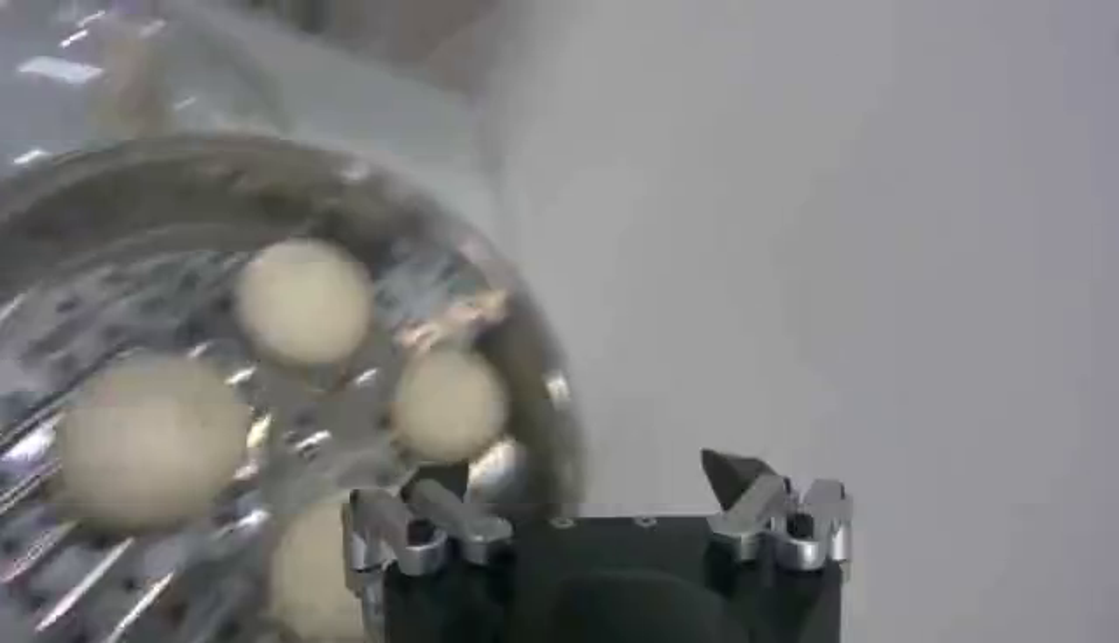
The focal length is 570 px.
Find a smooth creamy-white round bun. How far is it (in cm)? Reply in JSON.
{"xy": [152, 427], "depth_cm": 23.9}
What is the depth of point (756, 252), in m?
0.483
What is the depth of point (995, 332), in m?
0.340
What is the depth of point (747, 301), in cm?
48.4
